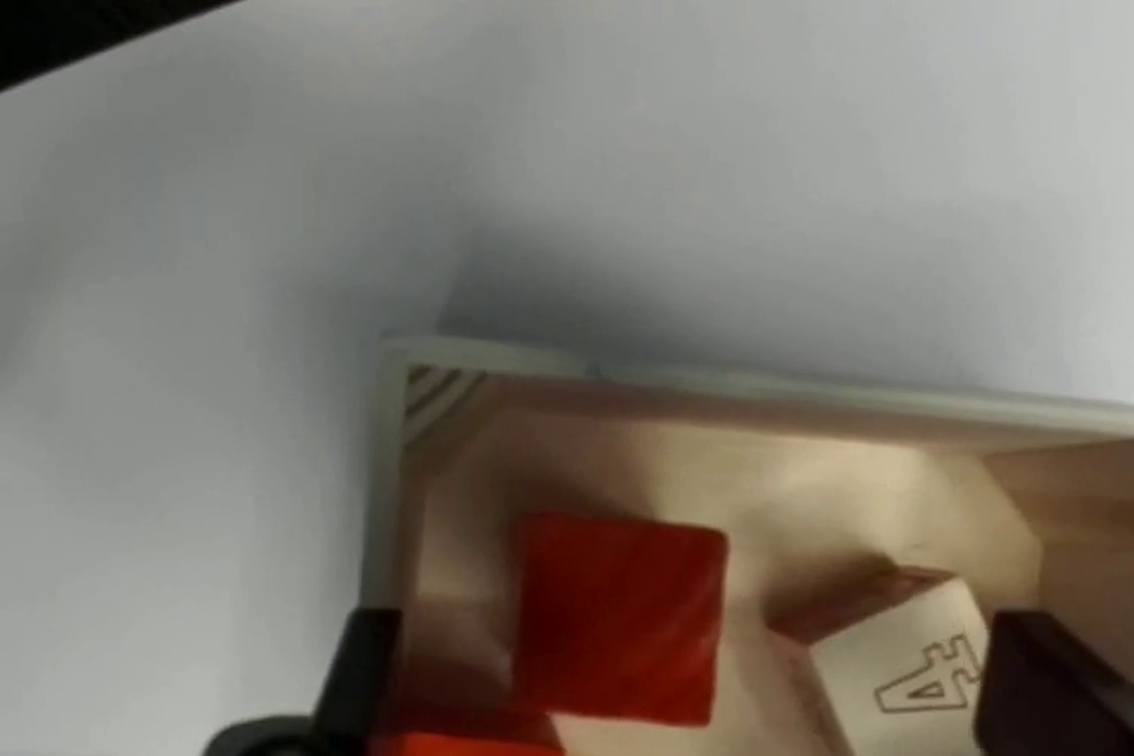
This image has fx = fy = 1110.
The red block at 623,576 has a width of 1.3 inches.
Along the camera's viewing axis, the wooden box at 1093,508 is 7.7 inches out.
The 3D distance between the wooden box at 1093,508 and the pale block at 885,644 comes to 1.8 inches.
